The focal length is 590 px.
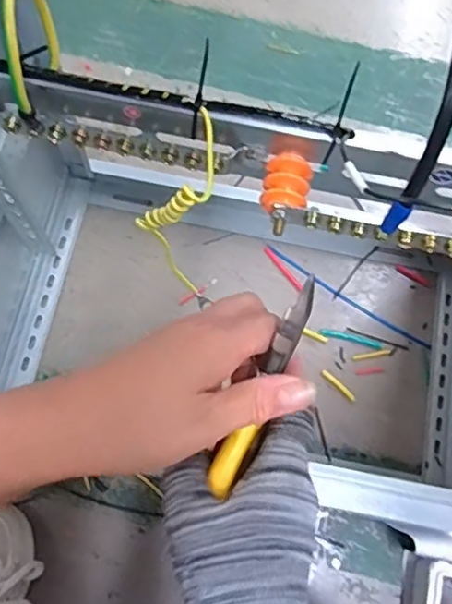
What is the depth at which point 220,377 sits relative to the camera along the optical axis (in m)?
0.29

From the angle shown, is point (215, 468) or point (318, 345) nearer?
point (215, 468)

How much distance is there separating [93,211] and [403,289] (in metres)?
0.47

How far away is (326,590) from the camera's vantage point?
2.421 ft

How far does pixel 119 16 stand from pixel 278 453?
890mm

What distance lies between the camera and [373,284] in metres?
0.85

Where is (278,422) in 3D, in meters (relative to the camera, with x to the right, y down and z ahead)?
(0.028, 0.064, 0.317)

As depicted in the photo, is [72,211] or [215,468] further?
[72,211]

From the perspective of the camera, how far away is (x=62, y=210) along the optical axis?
848 millimetres

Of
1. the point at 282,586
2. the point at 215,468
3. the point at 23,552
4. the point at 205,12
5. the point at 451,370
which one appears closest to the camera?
the point at 282,586

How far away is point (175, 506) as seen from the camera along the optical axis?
29.6cm

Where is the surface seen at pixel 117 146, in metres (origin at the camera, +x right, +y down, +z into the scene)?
(-0.080, -0.115, 0.436)

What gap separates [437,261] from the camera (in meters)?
0.85

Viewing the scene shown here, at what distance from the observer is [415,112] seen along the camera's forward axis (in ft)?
3.10

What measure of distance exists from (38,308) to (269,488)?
23.28 inches

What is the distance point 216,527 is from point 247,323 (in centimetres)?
10.1

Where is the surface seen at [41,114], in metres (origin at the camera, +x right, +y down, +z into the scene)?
(-0.136, -0.138, 0.436)

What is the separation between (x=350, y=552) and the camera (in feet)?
2.45

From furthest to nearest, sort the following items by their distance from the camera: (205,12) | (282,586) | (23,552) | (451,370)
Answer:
1. (205,12)
2. (451,370)
3. (23,552)
4. (282,586)

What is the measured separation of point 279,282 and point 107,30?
1.720 ft

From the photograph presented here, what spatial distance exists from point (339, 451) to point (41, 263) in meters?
0.47

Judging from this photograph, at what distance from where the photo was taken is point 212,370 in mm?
286

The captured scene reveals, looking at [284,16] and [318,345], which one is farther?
[284,16]
